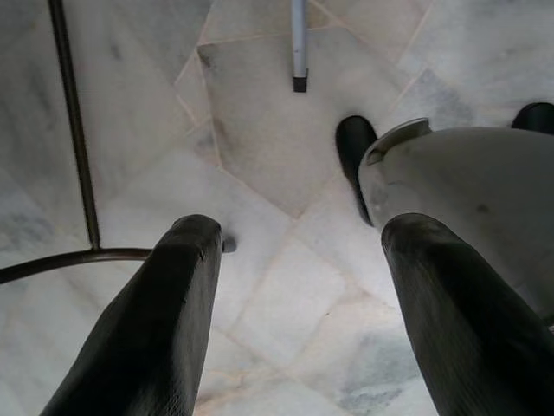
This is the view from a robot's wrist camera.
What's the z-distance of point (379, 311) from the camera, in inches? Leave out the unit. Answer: 26.0
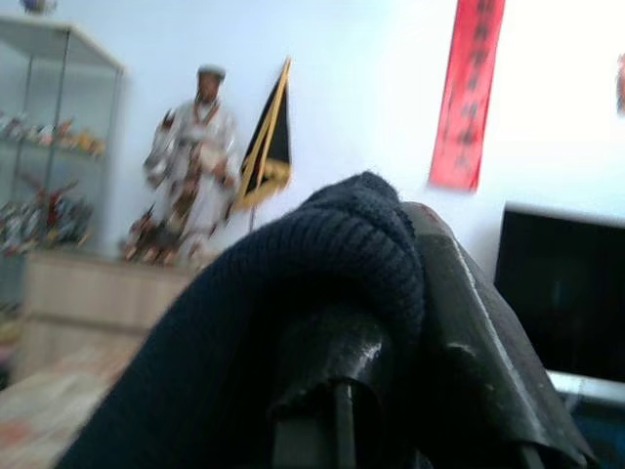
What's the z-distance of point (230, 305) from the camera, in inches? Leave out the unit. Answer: 2.4
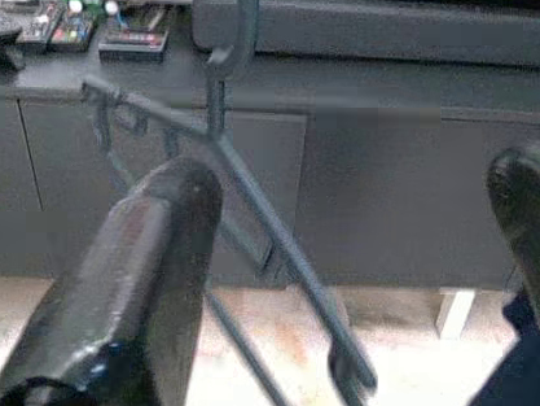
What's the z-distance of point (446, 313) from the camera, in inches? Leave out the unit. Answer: 42.5
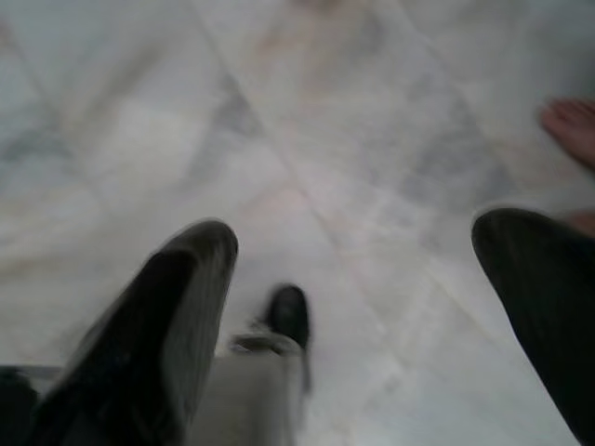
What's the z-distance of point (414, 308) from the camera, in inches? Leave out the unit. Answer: 24.2
